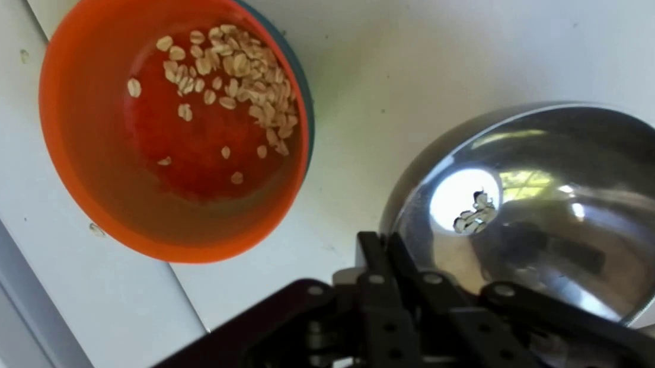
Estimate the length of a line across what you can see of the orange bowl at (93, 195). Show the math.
Real size ≈ 11.9 cm
Edges: (42, 132), (313, 132)
Size in pixels = 313 - 42 = 271 px
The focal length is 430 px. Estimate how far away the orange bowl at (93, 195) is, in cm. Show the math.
Distance from the camera = focal length × real size / size in pixels = 430 × 11.9 / 271 = 18.9 cm
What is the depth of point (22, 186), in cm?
26.5
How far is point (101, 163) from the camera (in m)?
0.21
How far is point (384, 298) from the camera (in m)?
0.12
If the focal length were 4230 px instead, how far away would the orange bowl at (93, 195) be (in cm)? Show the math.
Distance from the camera = focal length × real size / size in pixels = 4230 × 11.9 / 271 = 185.7 cm
